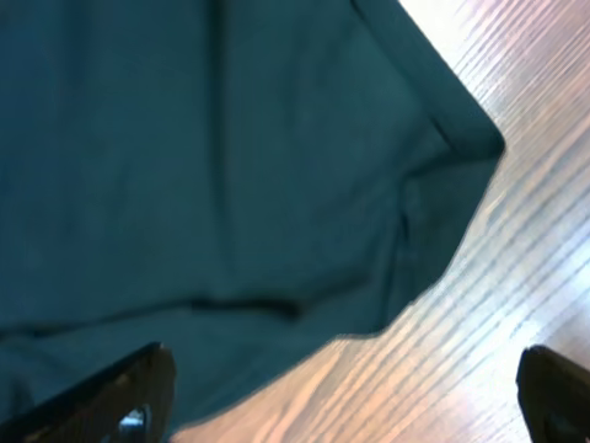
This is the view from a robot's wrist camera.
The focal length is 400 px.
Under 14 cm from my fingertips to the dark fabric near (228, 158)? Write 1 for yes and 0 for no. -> 0
